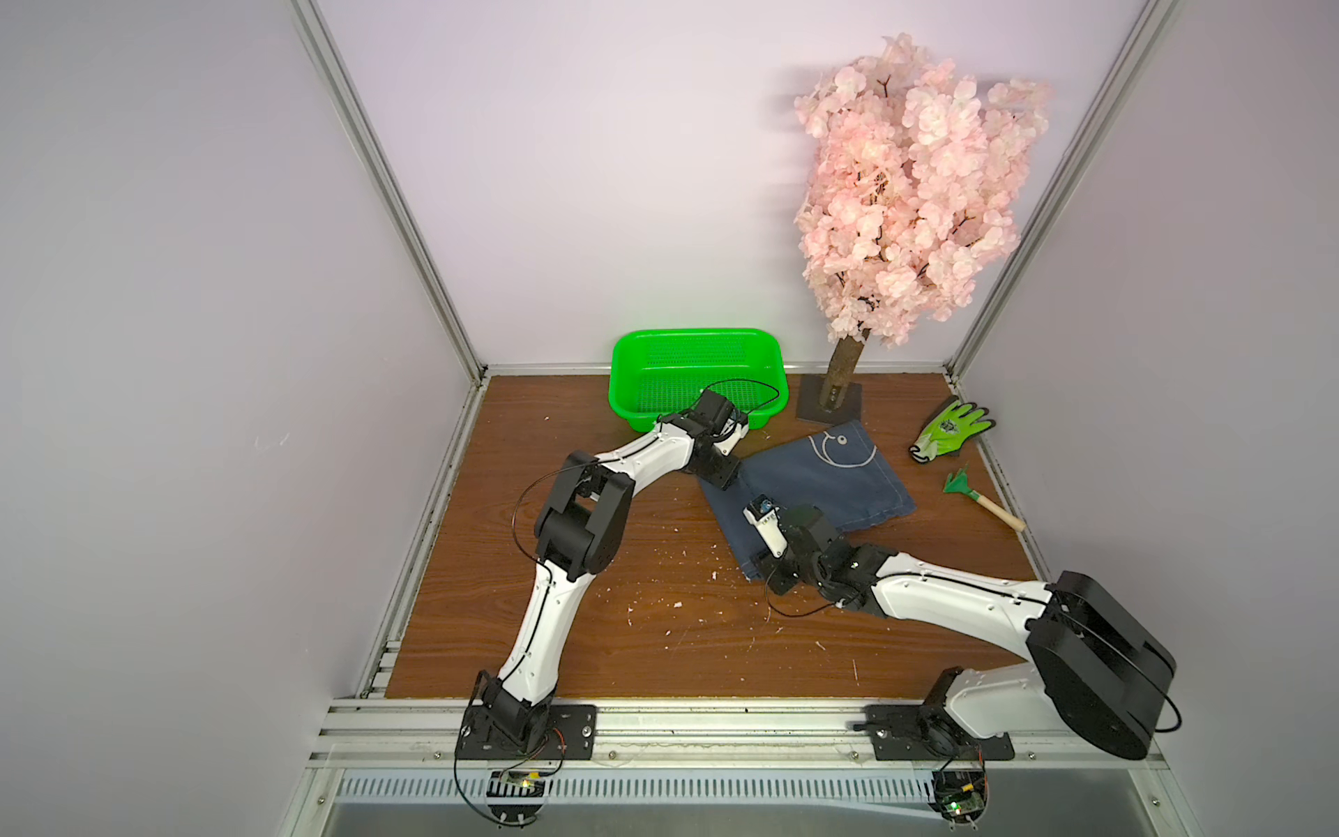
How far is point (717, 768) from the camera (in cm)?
72.8
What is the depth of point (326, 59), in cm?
74.7
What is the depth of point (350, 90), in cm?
79.0
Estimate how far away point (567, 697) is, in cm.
78.5
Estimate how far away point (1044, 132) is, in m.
0.743
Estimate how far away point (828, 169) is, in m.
0.754
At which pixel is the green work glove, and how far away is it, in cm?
(953, 425), 109.7 cm
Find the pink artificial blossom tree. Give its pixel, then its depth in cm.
(911, 171), 66.9 cm
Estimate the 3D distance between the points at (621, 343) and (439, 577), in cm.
60.7
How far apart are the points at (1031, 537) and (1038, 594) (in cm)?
63.5
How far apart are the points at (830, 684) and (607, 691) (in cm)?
35.0
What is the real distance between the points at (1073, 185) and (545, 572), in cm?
106.2
